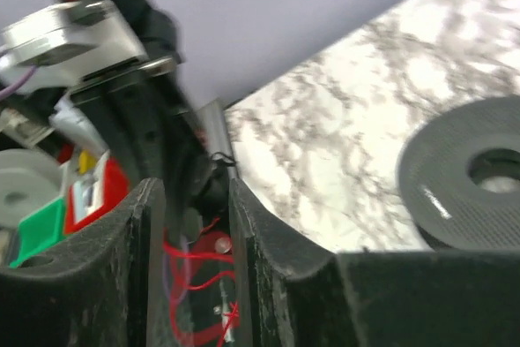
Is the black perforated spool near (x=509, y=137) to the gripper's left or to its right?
right
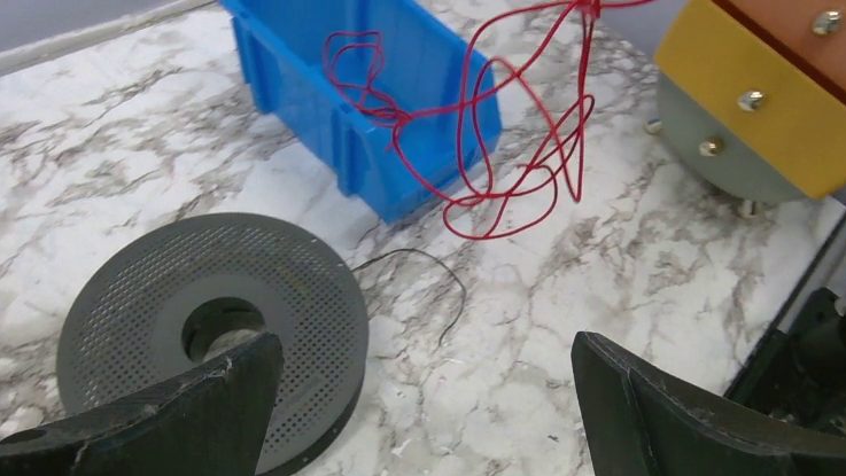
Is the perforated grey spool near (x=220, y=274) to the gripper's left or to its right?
left
